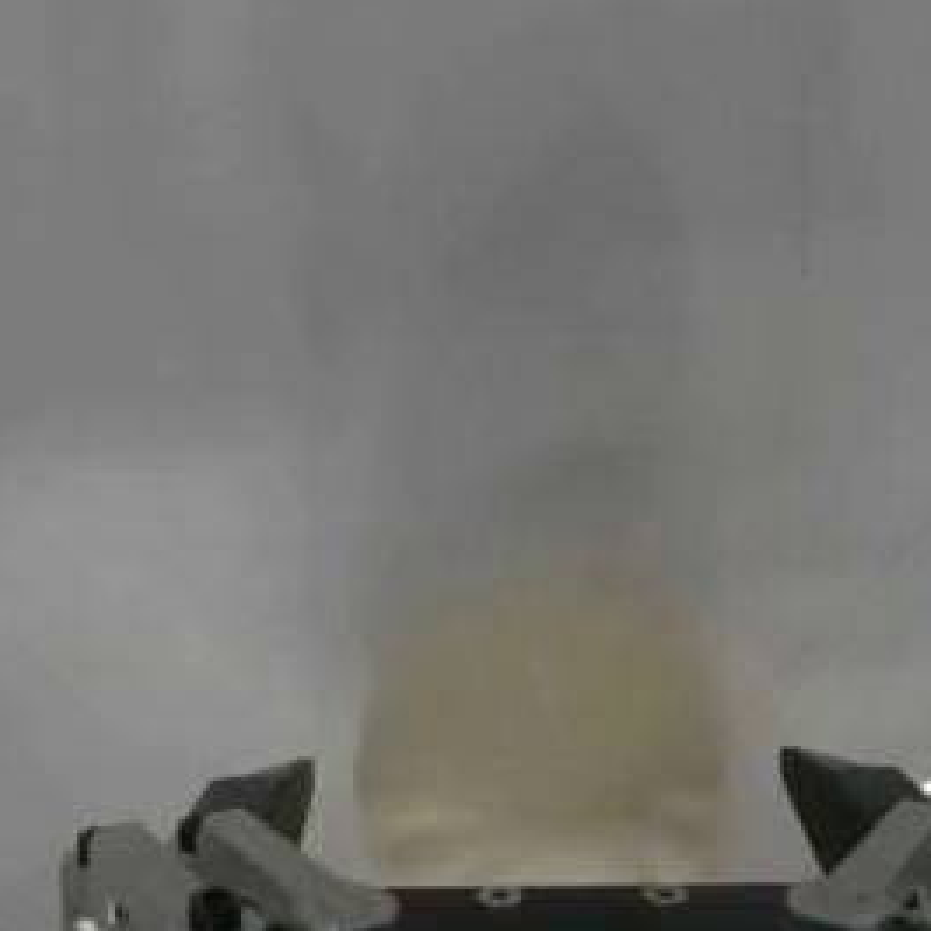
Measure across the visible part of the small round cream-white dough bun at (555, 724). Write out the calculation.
Actual span ≈ 7.9 cm
Endpoints: (363, 733), (720, 717)
Span in pixels = √((720 - 363)² + (733 - 717)²) = 357 px
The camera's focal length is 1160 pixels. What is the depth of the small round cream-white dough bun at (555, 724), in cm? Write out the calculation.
Distance from the camera = focal length × actual span / span in pixels = 1160 × 7.9 / 357 = 25.7 cm
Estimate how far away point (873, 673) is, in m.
0.267
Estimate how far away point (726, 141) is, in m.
0.236
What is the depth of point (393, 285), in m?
0.232
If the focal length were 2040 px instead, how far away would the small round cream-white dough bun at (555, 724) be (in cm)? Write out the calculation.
Distance from the camera = focal length × actual span / span in pixels = 2040 × 7.9 / 357 = 45.1 cm
